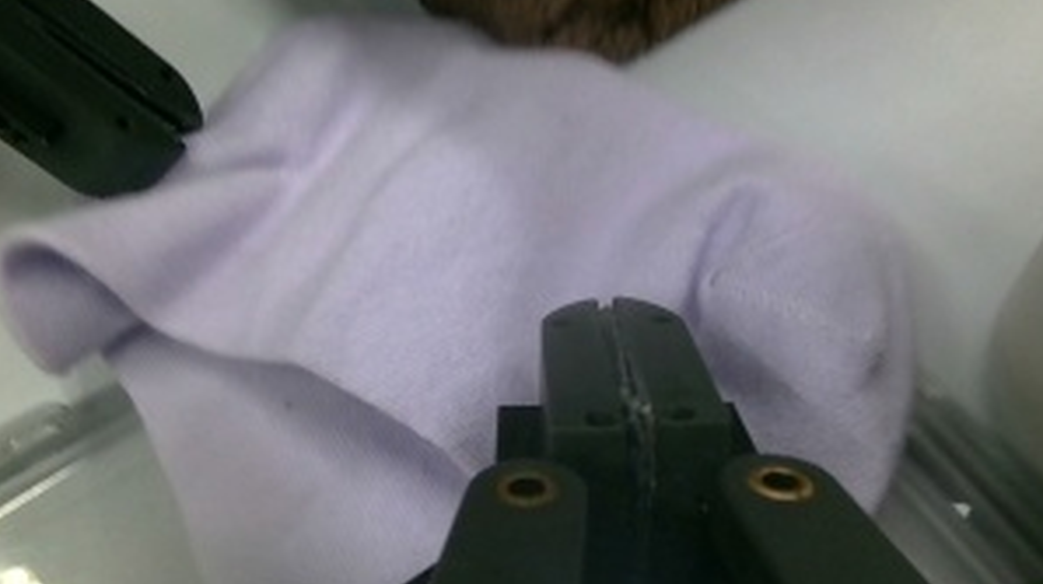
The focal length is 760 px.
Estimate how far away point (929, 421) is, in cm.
11.6
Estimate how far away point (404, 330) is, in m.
0.11
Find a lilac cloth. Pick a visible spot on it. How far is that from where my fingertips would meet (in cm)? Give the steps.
Where the fingertips would meet: pixel (598, 361), depth ≈ 11.2 cm
Lilac cloth: pixel (432, 183), depth ≈ 12.5 cm
Forward = object depth - fingertip depth = 12.5 - 11.2 = 1.3 cm
Right of the fingertips ≈ -2.6 cm
Down from the fingertips ≈ -2.8 cm
Straight-line distance = √(forward² + right² + down²) = √(1.3² + (-2.6)² + (-2.8)²) = 4.0 cm
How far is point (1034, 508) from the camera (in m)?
0.11
